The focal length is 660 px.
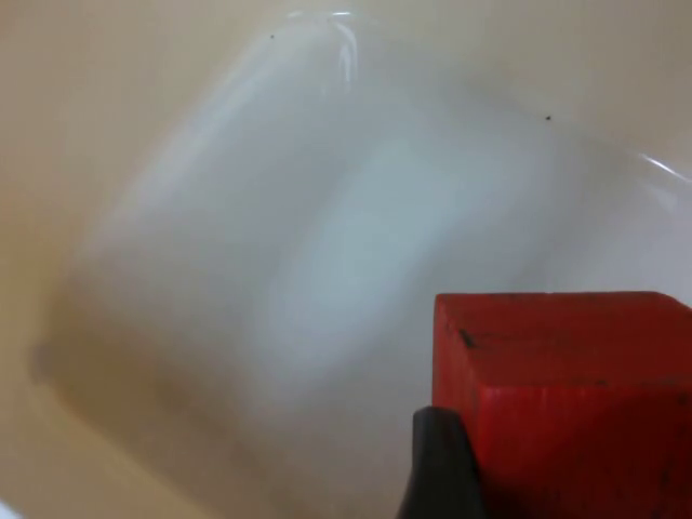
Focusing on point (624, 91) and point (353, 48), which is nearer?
point (624, 91)

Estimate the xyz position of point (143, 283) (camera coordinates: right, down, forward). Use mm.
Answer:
(-80, 2, 263)

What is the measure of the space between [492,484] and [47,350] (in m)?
0.21

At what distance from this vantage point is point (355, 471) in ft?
0.78

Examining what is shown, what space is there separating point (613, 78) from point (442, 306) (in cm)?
15.5

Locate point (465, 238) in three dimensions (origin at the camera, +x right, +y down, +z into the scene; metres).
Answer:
(0.049, -0.016, 0.268)

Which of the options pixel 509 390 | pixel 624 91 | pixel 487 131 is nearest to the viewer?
pixel 509 390

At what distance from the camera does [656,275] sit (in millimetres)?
261

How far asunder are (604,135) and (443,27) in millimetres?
79

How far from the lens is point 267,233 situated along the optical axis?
0.27 metres

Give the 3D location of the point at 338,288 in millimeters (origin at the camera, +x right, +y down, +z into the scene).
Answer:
(-2, 4, 261)

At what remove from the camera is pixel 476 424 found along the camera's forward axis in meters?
0.10

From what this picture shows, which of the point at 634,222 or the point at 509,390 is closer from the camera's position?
the point at 509,390

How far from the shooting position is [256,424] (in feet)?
0.80

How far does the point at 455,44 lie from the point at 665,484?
0.22 metres

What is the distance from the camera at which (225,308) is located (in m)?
0.26

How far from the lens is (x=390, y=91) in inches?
11.36

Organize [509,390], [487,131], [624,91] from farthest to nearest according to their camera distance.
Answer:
[487,131] > [624,91] > [509,390]

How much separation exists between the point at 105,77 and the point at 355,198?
104 mm

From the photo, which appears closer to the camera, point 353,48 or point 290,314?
point 290,314

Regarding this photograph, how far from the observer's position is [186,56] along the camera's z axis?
0.26m

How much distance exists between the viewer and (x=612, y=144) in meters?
0.27
